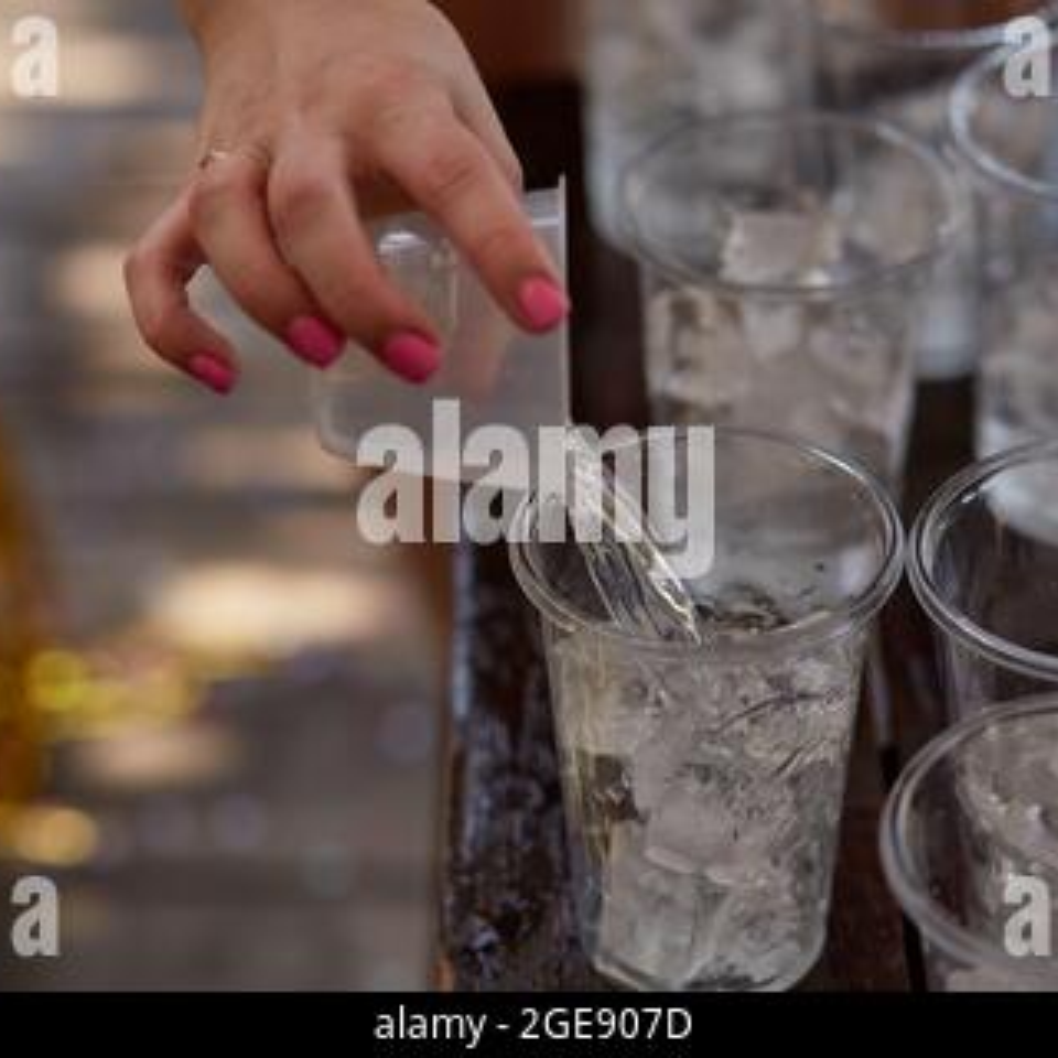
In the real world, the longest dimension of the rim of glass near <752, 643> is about 3.7 inches.
